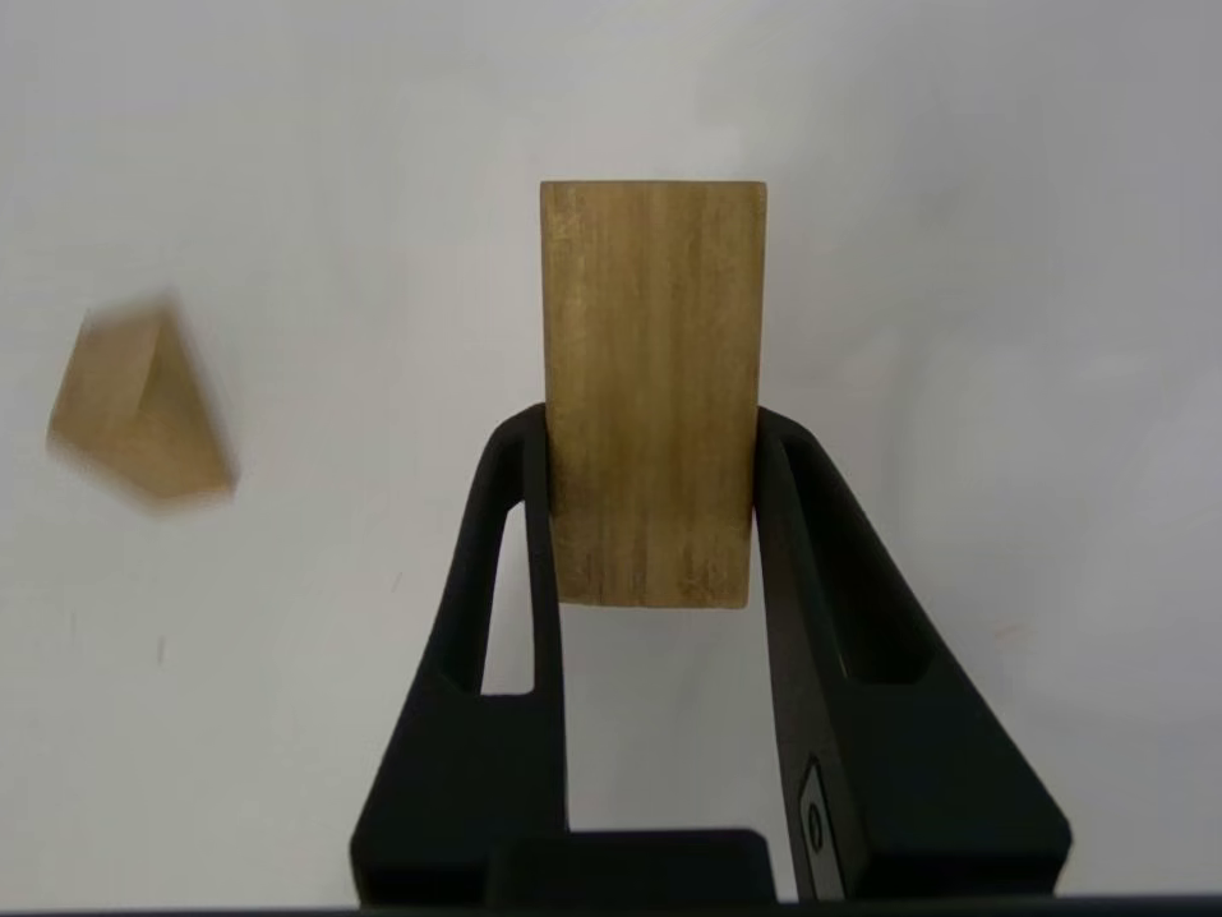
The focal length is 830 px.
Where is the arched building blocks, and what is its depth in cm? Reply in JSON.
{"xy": [654, 383], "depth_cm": 10.9}
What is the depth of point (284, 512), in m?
0.200
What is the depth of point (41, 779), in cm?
23.0
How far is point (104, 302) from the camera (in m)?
0.192
